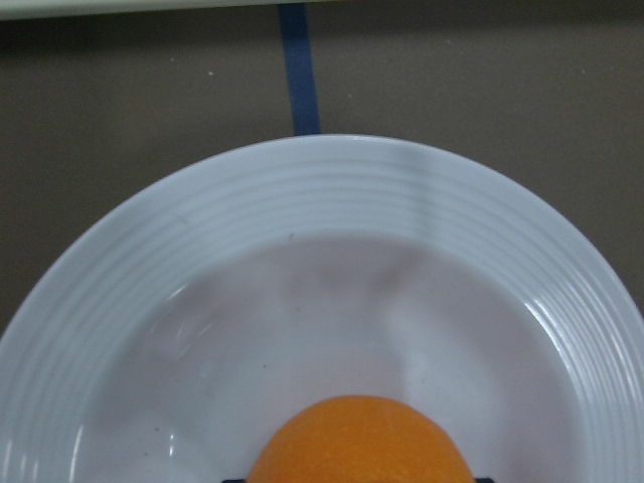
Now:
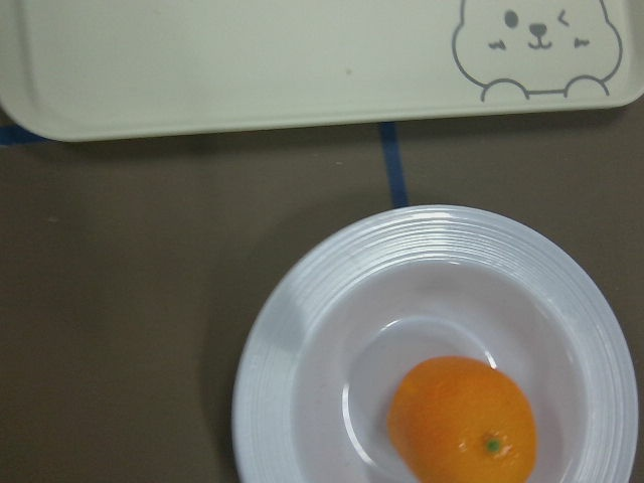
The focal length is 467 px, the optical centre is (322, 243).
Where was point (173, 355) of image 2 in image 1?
out of view
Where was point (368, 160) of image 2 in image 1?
[260, 70]
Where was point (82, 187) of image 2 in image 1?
out of view
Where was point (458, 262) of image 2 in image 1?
[386, 236]
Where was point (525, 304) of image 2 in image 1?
[497, 307]
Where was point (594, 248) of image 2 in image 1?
[618, 218]
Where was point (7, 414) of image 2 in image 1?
out of view
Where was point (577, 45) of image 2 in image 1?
out of view
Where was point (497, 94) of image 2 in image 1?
out of view
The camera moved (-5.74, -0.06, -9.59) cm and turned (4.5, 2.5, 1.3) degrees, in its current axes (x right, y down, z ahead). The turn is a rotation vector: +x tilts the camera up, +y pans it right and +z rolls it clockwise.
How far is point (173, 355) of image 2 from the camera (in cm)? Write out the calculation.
In image 1: out of view, so can't triangulate
Depth by eye ≈ 24.7 cm
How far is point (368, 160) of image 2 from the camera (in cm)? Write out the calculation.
In image 1: (260, 70)
Lens distortion: small
With the camera's turn undone = (260, 70) rotated by (-4.5, -2.5, -1.3) degrees = (238, 111)
Disparity in x = 238 - 368 = -130 px
Pixels from centre = 238 - 322 = -84 px
Depth = (focal length × move right - pixels from centre × move ahead) / disparity = (467 × (-5.74) - (-84) × (-9.59)) / (-130) = (-2680.58 - 805.56) / (-130) = -3486.14 / (-130) = 26.8 cm
